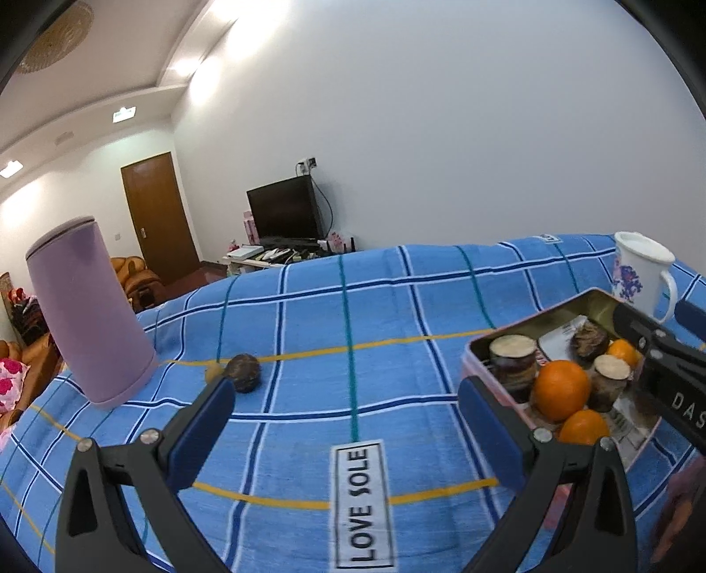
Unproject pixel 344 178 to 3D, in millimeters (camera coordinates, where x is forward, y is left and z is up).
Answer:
(1542, 5, 762)

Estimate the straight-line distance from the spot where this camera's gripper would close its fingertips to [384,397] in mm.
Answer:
95

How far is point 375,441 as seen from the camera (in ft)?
0.566

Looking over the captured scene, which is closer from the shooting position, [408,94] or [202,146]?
[408,94]

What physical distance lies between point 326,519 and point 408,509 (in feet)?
0.161

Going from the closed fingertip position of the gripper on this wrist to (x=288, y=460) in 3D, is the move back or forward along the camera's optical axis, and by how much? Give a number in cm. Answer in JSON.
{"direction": "forward", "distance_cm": 3.7}

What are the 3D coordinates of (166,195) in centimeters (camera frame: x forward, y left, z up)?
(331.0, 280.5, 166.1)

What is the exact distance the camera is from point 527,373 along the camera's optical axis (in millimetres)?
156

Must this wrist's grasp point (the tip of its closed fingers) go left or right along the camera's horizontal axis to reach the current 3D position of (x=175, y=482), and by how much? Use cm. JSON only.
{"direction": "left", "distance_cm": 4.9}

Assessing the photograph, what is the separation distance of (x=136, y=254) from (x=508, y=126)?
452.3 centimetres

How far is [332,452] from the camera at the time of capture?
171mm

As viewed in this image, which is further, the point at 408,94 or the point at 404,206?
the point at 404,206

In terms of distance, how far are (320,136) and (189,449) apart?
181.8 centimetres

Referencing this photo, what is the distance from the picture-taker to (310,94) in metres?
1.370

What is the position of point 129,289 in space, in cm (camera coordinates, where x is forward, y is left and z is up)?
(236.8, 247.4, 14.4)

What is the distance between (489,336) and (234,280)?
0.326 metres

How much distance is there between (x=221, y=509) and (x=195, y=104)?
3.837 meters

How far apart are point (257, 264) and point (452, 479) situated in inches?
76.43

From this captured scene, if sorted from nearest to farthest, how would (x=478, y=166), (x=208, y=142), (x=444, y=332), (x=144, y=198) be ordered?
(x=444, y=332)
(x=478, y=166)
(x=208, y=142)
(x=144, y=198)

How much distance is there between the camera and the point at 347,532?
112mm

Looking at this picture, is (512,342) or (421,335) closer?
(512,342)

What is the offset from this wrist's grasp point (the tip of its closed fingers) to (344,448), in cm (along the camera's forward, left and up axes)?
(4.2, 0.0, -6.9)

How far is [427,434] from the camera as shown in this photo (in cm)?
16.9

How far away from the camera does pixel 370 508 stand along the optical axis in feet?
0.412

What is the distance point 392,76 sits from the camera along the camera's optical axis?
1.019 meters

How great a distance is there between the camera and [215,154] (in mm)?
2430

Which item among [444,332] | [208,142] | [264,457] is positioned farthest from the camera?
[208,142]
